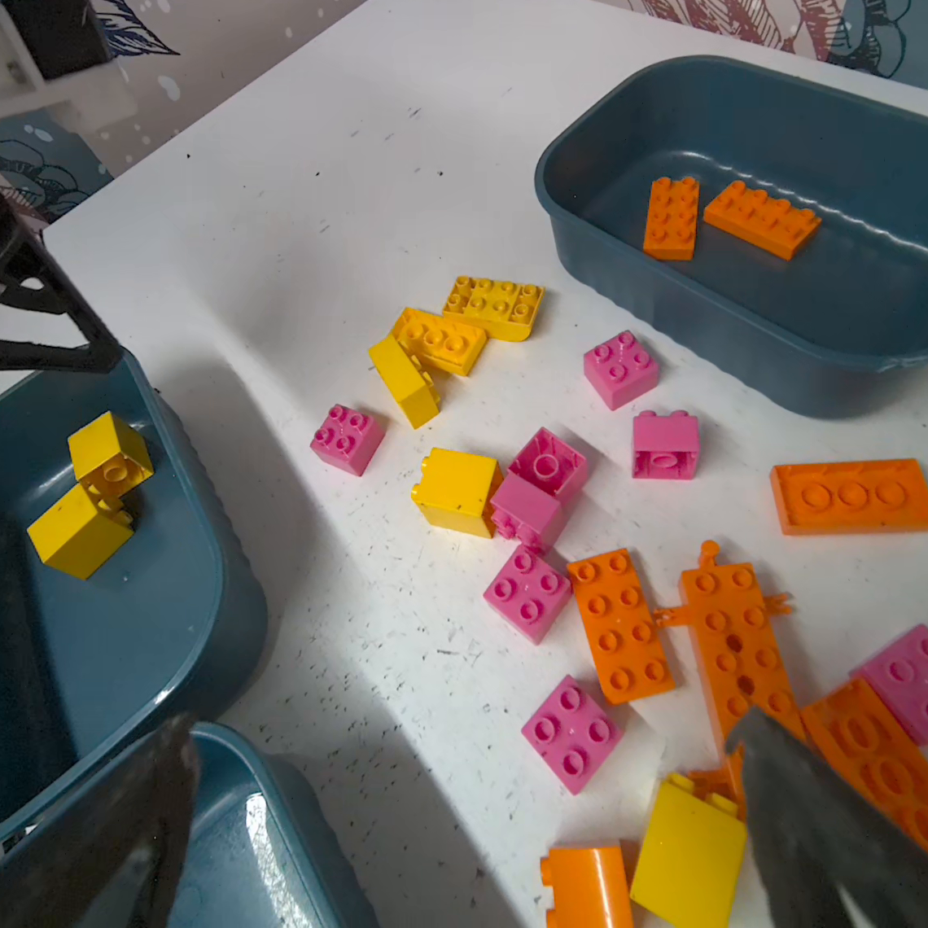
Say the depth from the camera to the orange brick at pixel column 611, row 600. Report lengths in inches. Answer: About 10.5 inches
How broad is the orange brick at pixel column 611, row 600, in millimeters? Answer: About 32 millimeters
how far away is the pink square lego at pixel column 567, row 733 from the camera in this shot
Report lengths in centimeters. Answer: About 23.6 centimeters
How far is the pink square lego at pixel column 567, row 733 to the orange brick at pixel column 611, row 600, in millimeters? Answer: About 61 millimeters
